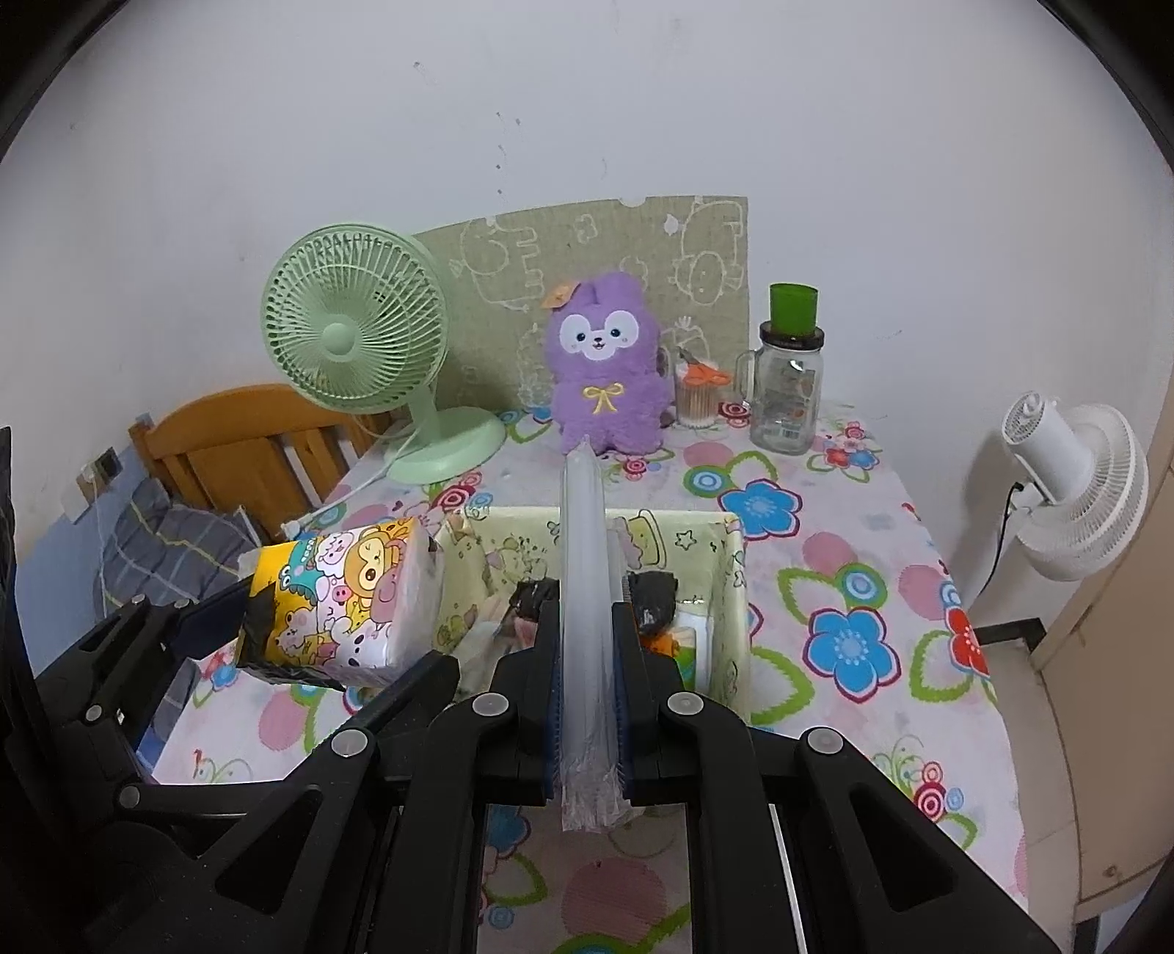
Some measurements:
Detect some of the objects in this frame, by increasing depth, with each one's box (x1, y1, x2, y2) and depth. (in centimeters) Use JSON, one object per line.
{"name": "black plastic bag", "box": [236, 583, 346, 691], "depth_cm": 11.9}
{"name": "black plastic bag", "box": [627, 570, 678, 639], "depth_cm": 27.6}
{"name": "black plastic bag", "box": [510, 578, 560, 622], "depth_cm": 30.0}
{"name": "green desk fan", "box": [261, 225, 505, 484], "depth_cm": 36.5}
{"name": "glass mason jar", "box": [735, 285, 824, 454], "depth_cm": 43.8}
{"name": "purple plush toy", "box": [545, 272, 673, 454], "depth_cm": 48.3}
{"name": "wooden chair", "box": [129, 385, 391, 539], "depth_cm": 77.2}

